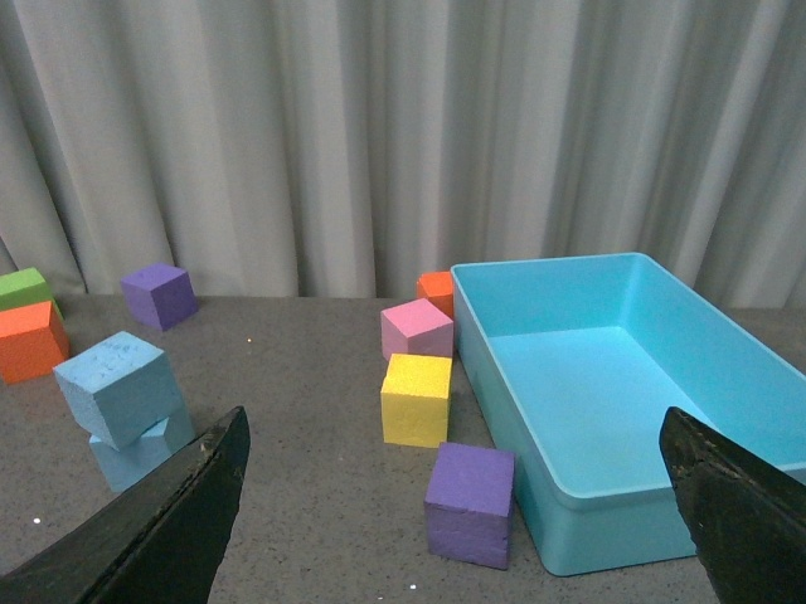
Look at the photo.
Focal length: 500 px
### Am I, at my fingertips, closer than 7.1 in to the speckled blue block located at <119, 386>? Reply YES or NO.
NO

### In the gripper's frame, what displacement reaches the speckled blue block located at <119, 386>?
8.7 in to the left, then 6.6 in down, then 8.5 in forward

